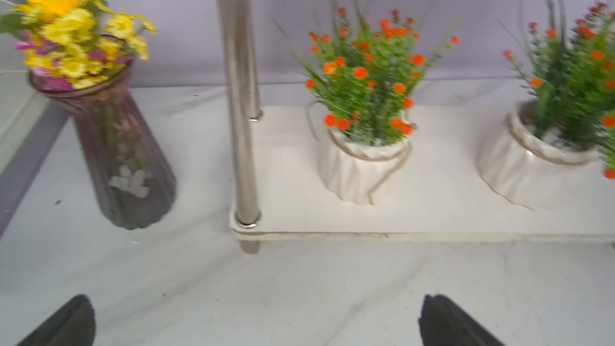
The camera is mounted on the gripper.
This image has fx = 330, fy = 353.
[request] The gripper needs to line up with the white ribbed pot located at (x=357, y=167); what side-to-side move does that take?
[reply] Maybe 0.098 metres right.
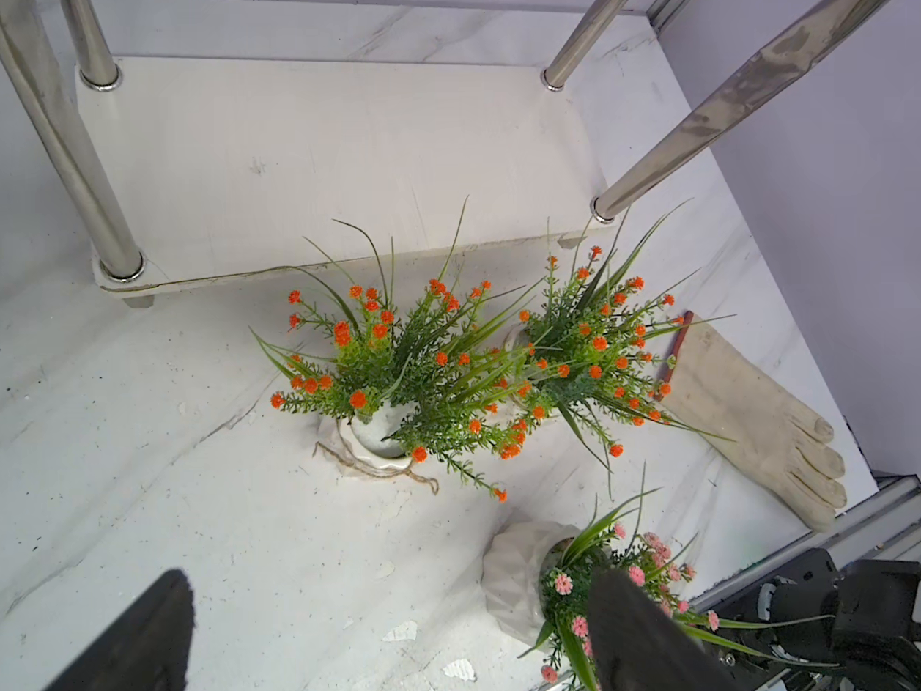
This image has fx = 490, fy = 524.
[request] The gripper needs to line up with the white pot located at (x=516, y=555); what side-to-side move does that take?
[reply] Maybe 0.093 metres right.
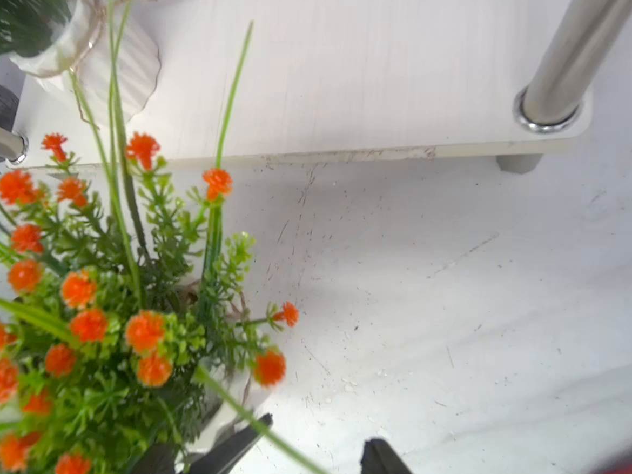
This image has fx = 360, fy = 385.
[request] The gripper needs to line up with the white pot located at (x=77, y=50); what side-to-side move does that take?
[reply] Maybe 0.146 metres left.
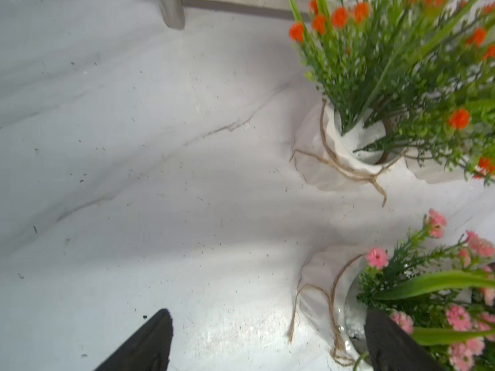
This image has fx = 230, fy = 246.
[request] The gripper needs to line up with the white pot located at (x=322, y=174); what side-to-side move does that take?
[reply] Maybe 0.048 metres right.
